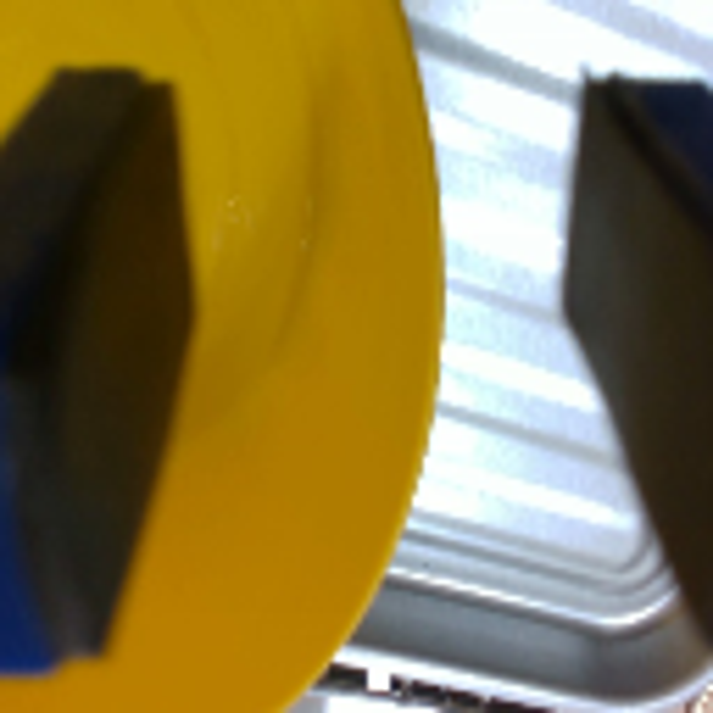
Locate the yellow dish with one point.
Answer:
[281, 420]

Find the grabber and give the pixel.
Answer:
[375, 337]

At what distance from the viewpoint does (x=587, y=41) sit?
0.22m

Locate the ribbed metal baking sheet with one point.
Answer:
[531, 420]
